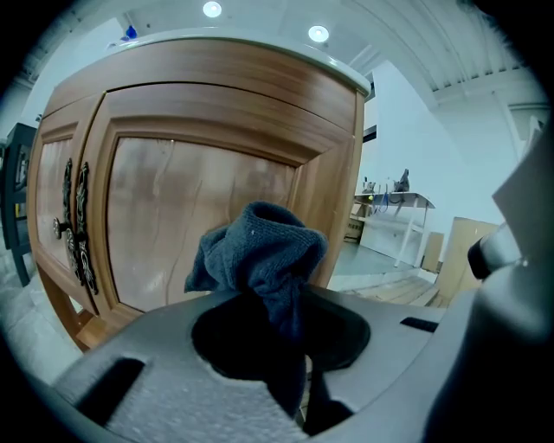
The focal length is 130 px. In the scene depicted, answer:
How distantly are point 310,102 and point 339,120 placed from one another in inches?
1.33

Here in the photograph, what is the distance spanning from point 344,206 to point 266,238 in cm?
8.3

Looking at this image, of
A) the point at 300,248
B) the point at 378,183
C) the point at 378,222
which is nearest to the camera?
the point at 300,248

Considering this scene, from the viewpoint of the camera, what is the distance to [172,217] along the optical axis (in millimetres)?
88

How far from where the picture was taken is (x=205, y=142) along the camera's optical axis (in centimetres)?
8.4

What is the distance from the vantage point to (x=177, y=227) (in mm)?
90

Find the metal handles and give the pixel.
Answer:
(80, 229)

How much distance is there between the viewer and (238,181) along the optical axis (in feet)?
0.317

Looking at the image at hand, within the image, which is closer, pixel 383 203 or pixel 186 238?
pixel 186 238

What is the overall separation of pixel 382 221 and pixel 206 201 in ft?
7.113

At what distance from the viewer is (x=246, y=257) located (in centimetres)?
7.3

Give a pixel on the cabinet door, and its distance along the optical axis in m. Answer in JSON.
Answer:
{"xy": [173, 208], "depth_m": 0.087}

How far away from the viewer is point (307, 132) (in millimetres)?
95

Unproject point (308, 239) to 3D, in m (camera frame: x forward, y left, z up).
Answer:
(0.080, -0.020, -0.012)

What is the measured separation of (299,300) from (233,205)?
8.3 cm

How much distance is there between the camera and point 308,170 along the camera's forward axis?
102 mm

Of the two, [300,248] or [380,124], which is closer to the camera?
[300,248]

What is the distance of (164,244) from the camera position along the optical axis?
89 mm

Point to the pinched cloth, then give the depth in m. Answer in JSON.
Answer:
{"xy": [260, 251], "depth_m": 0.074}

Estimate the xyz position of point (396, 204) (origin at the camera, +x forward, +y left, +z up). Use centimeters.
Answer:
(123.9, -143.6, 18.1)
